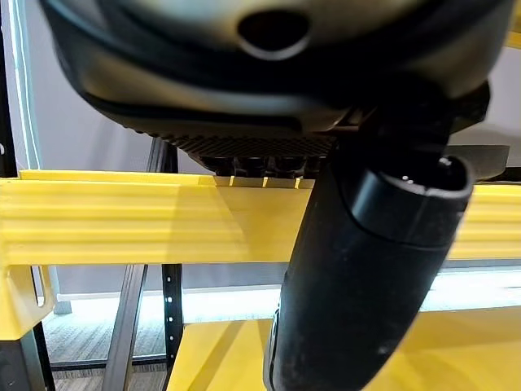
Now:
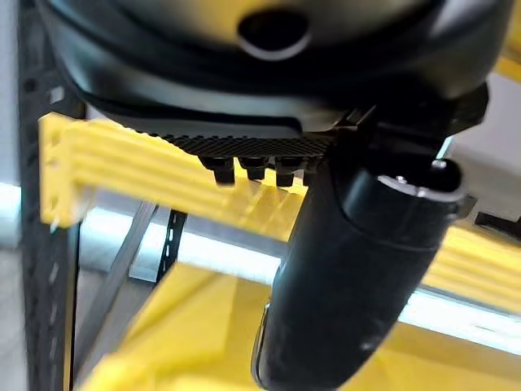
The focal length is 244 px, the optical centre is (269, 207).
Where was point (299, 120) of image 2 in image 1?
on the gripper
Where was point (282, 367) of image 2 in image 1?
on the gripper
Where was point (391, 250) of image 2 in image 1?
on the gripper
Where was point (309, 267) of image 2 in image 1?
on the gripper
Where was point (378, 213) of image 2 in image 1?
on the gripper
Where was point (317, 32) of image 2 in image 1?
on the gripper
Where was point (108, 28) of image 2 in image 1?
on the gripper
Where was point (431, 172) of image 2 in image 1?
on the gripper
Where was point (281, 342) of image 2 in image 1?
on the gripper
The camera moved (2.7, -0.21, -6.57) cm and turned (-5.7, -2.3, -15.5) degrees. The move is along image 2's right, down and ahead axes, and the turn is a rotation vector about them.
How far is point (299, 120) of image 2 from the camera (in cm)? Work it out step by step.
Match in image 1: it moves with the camera, so can't triangulate
Depth by eye ≈ 6.1 cm
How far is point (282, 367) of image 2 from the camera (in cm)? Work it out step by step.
Match in image 1: it moves with the camera, so can't triangulate
Depth by eye ≈ 8.8 cm
